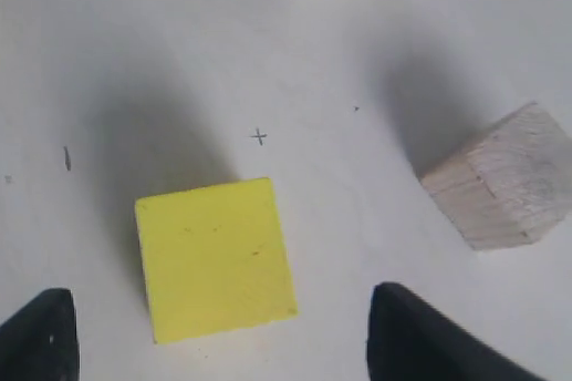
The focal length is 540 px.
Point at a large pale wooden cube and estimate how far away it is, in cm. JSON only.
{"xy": [503, 189], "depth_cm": 25.7}
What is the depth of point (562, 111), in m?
0.323
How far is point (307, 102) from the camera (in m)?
0.314
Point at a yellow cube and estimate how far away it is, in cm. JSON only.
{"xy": [214, 254], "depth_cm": 22.8}
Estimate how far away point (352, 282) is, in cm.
29.1
